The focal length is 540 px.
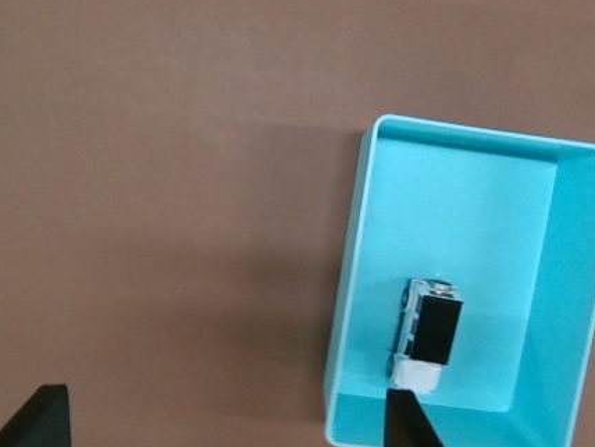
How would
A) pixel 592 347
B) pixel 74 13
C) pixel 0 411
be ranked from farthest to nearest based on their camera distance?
pixel 592 347 > pixel 0 411 > pixel 74 13

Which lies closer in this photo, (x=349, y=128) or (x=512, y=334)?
(x=349, y=128)

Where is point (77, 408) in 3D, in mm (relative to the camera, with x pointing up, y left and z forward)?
(-212, 253, 608)

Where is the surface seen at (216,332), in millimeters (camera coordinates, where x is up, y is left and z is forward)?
(-122, 93, 608)

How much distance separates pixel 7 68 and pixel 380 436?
1.802ft

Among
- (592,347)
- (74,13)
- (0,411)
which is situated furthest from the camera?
(592,347)

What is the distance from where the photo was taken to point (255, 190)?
59.2 centimetres

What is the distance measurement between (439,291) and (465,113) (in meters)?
0.197

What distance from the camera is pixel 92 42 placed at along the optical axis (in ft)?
1.835

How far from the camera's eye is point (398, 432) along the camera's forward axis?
0.134 metres

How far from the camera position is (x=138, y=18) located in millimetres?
560

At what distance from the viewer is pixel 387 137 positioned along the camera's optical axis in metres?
0.593

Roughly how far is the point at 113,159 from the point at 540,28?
488 millimetres

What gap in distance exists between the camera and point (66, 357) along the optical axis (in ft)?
1.967

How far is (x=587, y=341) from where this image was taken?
0.532 meters

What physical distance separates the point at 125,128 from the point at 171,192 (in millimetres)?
85

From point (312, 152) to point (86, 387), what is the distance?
36.9cm

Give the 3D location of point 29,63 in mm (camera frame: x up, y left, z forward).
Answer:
(172, 289, 557)

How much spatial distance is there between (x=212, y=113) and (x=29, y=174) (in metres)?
0.211

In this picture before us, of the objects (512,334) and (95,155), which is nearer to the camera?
(95,155)

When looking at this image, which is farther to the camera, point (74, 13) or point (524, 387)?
point (524, 387)

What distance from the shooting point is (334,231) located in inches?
23.79

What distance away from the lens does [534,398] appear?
601 mm
